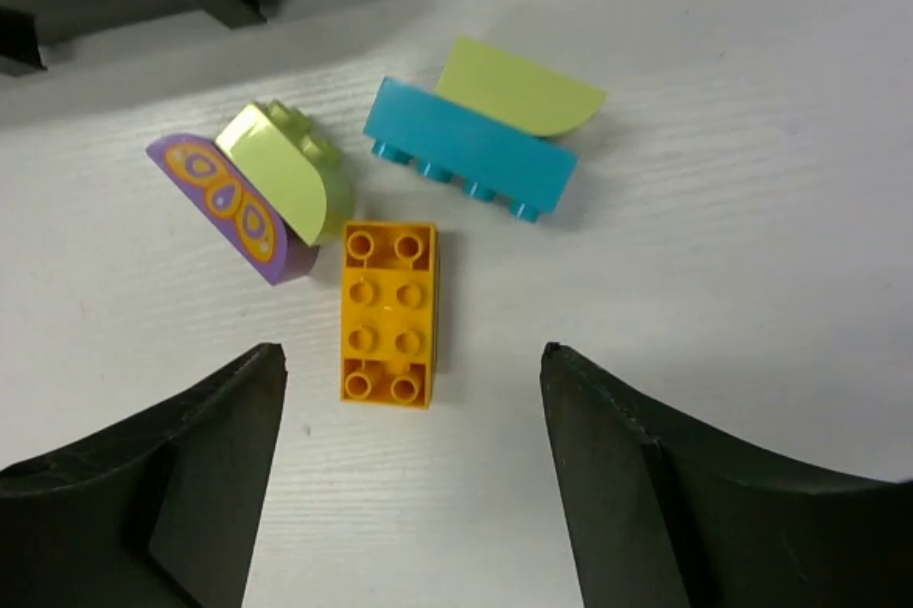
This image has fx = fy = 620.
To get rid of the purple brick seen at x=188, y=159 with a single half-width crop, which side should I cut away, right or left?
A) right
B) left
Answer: B) left
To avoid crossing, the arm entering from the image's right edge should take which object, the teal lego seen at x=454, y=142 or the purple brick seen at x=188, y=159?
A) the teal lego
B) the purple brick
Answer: A) the teal lego
